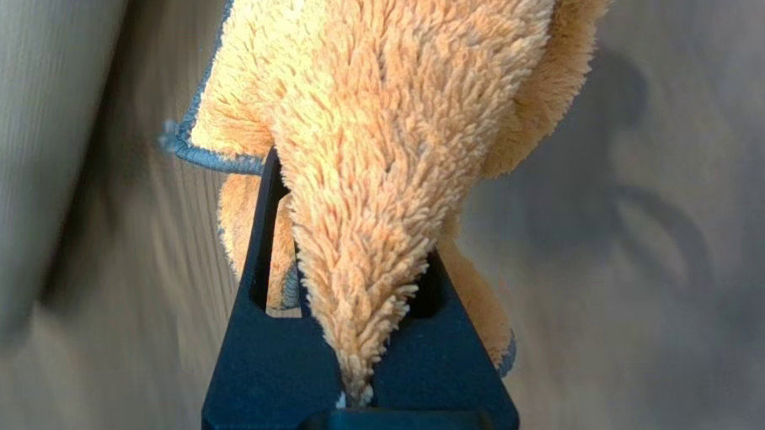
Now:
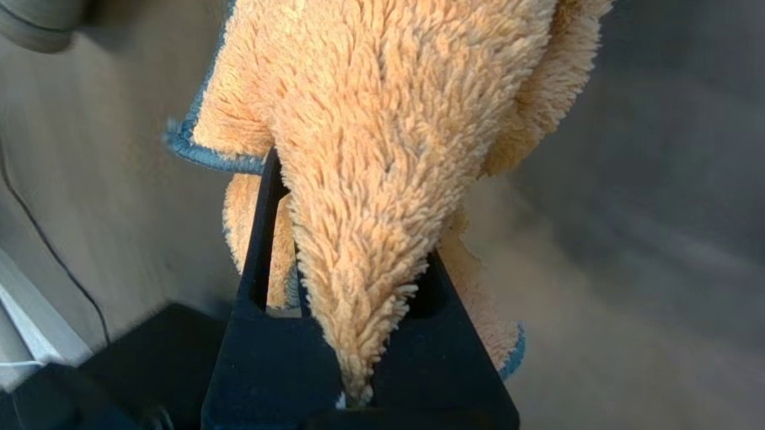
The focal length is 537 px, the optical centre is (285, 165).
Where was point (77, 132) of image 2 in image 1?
[36, 385]
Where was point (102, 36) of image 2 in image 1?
[57, 316]
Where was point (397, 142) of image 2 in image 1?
moved
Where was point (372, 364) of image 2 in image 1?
on the gripper
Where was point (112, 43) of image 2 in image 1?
[66, 321]
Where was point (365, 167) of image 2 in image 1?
moved
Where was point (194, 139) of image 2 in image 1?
on the gripper
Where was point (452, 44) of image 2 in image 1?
moved
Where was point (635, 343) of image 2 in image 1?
out of view
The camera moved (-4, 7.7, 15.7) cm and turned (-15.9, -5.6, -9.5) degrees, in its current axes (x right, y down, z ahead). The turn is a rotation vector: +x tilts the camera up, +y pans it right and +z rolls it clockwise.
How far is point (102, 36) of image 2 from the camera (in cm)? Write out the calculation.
Same point in image 1: (57, 316)
Lens distortion: small
Without the rotation = (57, 316) rotated by (15.9, 5.6, 9.5) degrees = (114, 129)
Parallax in y = 129 - 36 = 93 px
Pixels from centre = 129 - 165 = -36 px
Depth = (focal length * move down - pixels from centre * move ahead) / parallax = (537 * 7.7 - (-36) * 15.7) / 93 = (4134.9 - (-565.2)) / 93 = 4700.1 / 93 = 50.5 cm
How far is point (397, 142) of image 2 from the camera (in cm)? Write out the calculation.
Same point in image 1: it moved, so can't triangulate
Estimated depth ~ 7.8 cm
